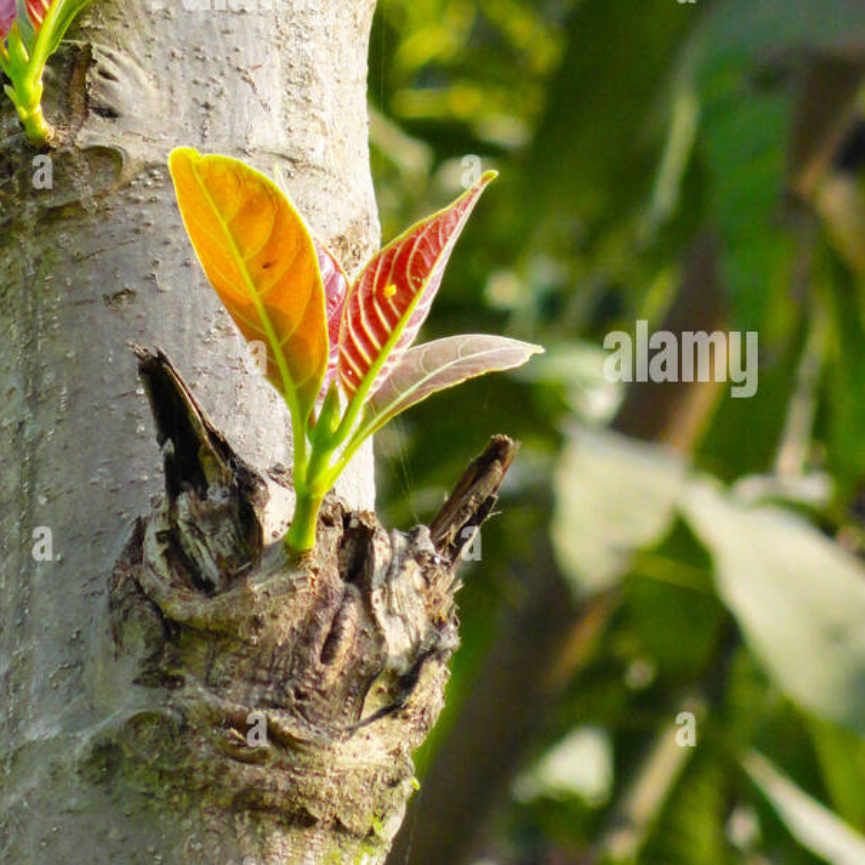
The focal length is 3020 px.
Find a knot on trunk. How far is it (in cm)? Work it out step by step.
Position in the image: (280, 634)
Opposite edges: (153, 351), (376, 844)
Span in pixels = sqrt((376 - 153)^2 + (844 - 351)^2) = 541 px
Physical span: about 12.0 cm
Distance from the camera = focal length * physical span / span in pixels = 3020 * 12.0 / 541 = 67.0 cm
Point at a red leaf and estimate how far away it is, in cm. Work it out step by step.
Position in the image: (398, 292)
Opposite edges: (342, 389), (488, 172)
Span in pixels = sqrt((488 - 342)^2 + (389 - 172)^2) = 262 px
Physical span: about 6.0 cm
Distance from the camera = focal length * physical span / span in pixels = 3020 * 6.0 / 262 = 69.2 cm
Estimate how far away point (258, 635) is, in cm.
66.8
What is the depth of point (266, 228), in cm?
67.6
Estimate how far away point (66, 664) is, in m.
0.69
